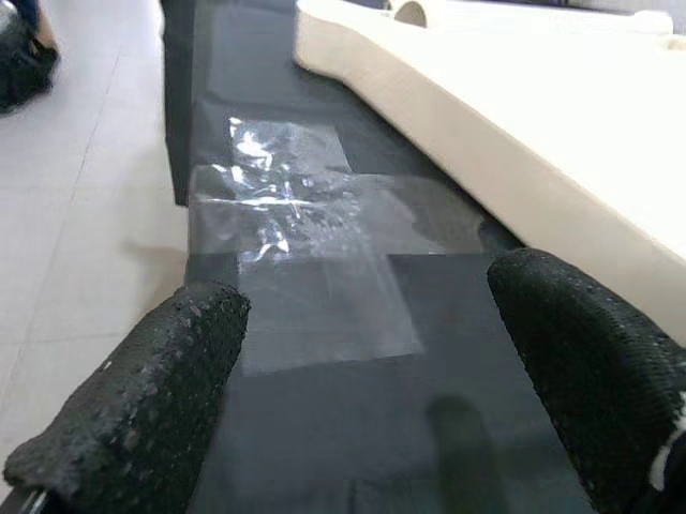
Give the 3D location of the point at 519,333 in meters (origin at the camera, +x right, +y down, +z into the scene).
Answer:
(0.036, 0.016, 0.093)

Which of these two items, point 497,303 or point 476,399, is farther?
point 476,399

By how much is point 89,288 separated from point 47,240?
0.190 meters

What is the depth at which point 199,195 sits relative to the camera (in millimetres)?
198

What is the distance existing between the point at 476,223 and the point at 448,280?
48mm

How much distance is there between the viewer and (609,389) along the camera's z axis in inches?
2.62

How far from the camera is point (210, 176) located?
0.685 ft

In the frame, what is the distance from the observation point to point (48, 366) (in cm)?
79.6

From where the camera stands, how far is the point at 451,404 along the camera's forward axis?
0.143 meters

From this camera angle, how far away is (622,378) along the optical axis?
0.211 feet

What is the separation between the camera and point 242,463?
0.120 meters

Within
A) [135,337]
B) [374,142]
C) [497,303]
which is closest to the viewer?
[135,337]

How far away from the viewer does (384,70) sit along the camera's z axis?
0.253m

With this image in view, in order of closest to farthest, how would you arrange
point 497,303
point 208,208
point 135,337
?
1. point 135,337
2. point 497,303
3. point 208,208

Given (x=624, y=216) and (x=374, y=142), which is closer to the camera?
(x=624, y=216)

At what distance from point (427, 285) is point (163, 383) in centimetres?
13.0

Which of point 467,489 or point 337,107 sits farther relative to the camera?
point 337,107

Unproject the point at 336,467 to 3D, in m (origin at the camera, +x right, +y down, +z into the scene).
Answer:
(-0.004, 0.060, 0.124)

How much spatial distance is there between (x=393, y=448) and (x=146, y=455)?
86 millimetres

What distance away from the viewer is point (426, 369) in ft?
0.496

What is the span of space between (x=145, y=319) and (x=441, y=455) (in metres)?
0.097

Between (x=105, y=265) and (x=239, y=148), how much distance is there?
897 mm

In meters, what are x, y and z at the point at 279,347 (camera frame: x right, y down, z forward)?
(-0.024, 0.031, 0.148)
